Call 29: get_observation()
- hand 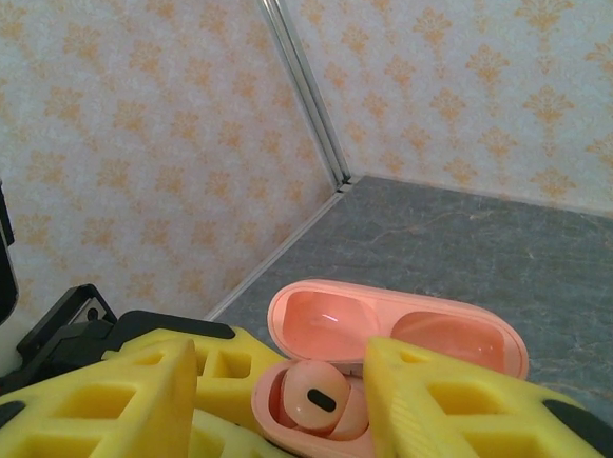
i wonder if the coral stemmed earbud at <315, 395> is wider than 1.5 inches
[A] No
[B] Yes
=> [A]
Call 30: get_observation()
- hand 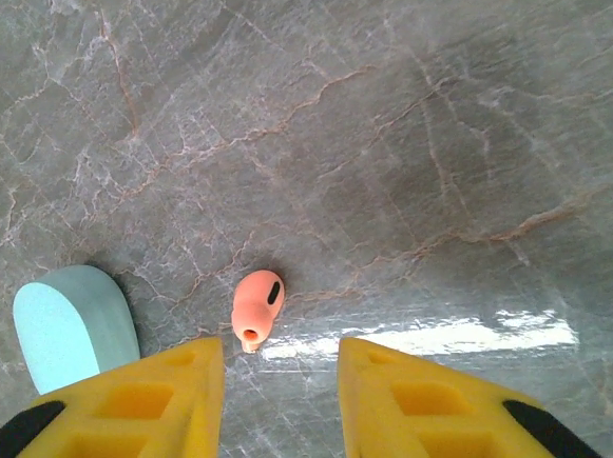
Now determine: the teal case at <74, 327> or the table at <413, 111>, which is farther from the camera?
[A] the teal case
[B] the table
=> [A]
